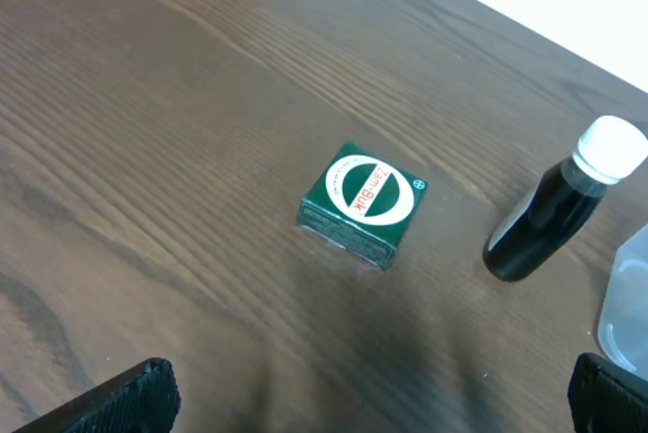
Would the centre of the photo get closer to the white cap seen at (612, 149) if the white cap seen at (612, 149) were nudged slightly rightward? no
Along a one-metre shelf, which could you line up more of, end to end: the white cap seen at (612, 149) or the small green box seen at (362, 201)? the white cap
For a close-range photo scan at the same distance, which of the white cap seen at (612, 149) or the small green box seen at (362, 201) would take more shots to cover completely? the small green box
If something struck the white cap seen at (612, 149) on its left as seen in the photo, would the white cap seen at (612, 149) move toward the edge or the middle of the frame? the edge
